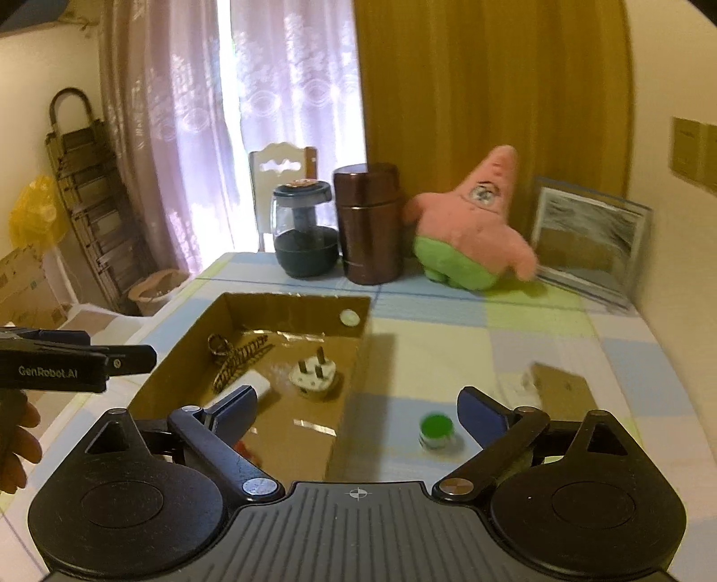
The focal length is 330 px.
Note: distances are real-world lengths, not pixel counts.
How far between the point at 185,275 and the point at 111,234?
0.630 metres

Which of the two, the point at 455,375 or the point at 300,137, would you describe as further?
the point at 300,137

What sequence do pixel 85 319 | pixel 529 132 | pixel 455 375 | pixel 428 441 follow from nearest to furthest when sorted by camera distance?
pixel 428 441 < pixel 455 375 < pixel 529 132 < pixel 85 319

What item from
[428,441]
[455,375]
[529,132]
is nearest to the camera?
[428,441]

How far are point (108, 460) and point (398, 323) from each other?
0.435 m

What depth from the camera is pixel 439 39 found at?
16.06 inches

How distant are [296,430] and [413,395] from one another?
13.1 cm

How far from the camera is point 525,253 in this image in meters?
0.463

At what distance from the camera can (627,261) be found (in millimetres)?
406

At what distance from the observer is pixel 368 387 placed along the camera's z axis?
1.226ft

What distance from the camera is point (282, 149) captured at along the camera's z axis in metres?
1.185

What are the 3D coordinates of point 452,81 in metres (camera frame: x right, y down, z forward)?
(0.159, -0.380, 0.448)

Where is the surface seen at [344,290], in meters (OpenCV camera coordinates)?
(-0.021, -0.033, 0.567)

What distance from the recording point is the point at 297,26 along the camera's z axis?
1.043 meters

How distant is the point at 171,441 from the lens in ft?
0.250

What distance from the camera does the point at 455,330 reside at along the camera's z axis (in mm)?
447

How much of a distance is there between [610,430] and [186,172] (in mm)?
1939

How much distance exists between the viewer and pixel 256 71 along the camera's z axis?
1206mm

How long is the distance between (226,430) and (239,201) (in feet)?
5.435

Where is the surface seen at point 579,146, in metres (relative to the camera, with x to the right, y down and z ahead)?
(0.393, -0.288, 0.443)

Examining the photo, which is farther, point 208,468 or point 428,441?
point 428,441

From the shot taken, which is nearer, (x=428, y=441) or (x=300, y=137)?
(x=428, y=441)

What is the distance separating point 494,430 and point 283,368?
340 millimetres
